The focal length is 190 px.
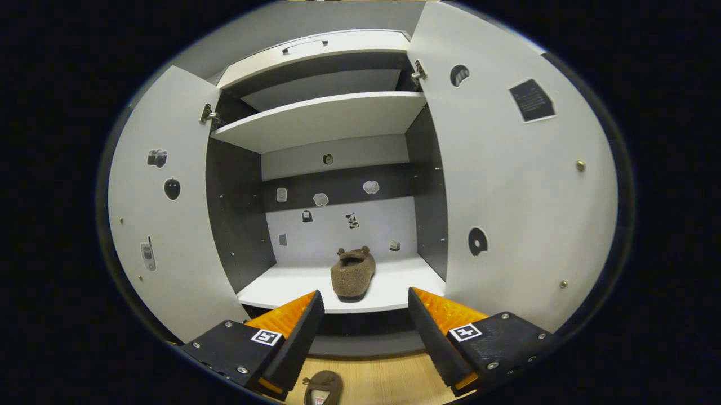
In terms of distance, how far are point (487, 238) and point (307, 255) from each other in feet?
1.850

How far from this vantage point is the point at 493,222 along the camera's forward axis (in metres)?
0.166

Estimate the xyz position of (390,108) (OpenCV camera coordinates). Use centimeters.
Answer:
(6.8, -25.7, 35.2)

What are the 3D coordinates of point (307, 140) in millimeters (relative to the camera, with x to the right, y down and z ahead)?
(-171, -242, 525)

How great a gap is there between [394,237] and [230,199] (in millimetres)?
526

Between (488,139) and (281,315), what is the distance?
10.63 inches

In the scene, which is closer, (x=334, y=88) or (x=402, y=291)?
(x=402, y=291)

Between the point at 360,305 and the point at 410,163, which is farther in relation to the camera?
the point at 410,163

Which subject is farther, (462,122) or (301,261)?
(301,261)

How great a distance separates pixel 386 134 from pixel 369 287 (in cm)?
52.8

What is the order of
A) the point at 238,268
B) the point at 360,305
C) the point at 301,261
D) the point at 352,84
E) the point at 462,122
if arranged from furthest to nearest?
the point at 301,261
the point at 352,84
the point at 238,268
the point at 360,305
the point at 462,122

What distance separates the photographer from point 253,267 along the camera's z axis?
448mm

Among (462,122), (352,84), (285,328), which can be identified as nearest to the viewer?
(285,328)

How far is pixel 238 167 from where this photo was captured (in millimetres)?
424

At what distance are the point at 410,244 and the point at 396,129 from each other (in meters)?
0.441

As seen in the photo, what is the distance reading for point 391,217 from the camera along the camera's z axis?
23.24 inches

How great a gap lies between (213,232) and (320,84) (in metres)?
0.540

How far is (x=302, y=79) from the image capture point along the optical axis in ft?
1.180

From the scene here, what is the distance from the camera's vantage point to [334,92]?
0.475 metres

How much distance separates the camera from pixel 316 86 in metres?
0.419

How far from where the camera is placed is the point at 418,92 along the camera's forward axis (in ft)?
0.964

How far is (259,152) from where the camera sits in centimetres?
52.7

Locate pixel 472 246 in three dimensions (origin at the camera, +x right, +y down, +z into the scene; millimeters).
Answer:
(157, 63, 212)
